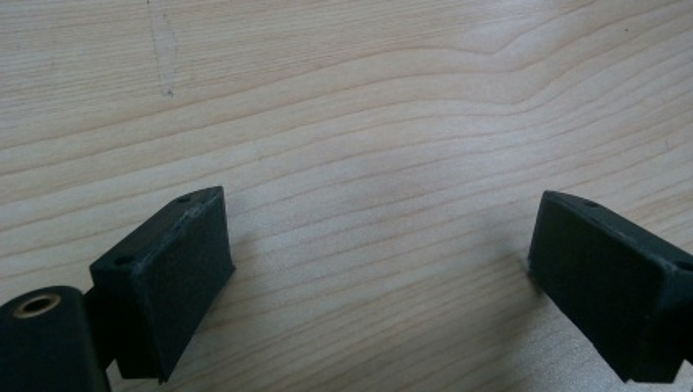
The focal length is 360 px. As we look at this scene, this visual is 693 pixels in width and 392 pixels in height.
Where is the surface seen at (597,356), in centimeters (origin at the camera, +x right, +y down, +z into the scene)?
(6.4, 4.1, 9.0)

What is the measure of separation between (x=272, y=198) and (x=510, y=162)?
77 millimetres

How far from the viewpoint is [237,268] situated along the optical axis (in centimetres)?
10.0

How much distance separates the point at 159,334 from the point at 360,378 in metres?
0.049

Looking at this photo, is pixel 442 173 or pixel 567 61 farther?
pixel 567 61

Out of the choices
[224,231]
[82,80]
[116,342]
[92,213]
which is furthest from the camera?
[82,80]

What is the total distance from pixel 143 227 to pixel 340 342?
5.4 centimetres

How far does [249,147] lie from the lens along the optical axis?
0.117 meters

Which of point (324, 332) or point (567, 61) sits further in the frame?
point (567, 61)

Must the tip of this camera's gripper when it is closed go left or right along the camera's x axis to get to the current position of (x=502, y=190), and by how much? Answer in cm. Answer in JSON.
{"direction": "right", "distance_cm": 3.9}

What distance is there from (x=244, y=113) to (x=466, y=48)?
0.290 ft

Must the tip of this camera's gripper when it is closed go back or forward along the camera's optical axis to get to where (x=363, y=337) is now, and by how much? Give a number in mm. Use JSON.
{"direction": "back", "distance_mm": 22}

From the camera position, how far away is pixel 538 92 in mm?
128

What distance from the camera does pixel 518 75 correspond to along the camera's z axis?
13.1 centimetres

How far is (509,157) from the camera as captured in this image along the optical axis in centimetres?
11.6

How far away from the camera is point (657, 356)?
0.203 ft

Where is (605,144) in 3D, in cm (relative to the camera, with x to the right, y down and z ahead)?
(8.7, -1.8, 11.9)

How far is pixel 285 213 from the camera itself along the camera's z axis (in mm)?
107

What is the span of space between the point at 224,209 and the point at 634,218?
0.120 m

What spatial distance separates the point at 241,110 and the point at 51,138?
6.3 cm

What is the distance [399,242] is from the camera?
103 millimetres

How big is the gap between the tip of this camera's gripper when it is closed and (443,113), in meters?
0.045

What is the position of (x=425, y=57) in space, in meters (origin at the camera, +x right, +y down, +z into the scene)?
(0.030, -0.053, 0.135)

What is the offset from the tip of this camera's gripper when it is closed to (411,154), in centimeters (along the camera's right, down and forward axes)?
(1.1, -2.1, 0.3)

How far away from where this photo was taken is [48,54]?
0.133 meters

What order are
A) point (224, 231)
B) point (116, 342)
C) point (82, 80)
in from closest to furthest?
point (116, 342)
point (224, 231)
point (82, 80)

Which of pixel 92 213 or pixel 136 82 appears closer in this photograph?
pixel 92 213
